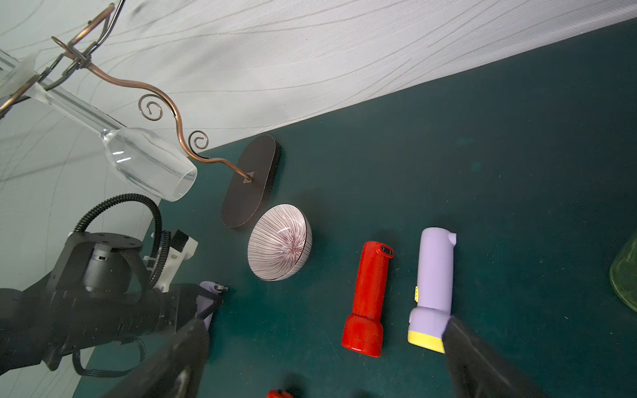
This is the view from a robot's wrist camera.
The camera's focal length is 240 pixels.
The segment joining point (404,340) and the lilac flashlight seen at (206,286) has a length of 32 centimeters.
The z-distance from the camera to the lilac flashlight seen at (206,286) is 42 centimeters.
Subtracting the depth of point (146,328) from that of point (254,129) gives 33 centimeters.
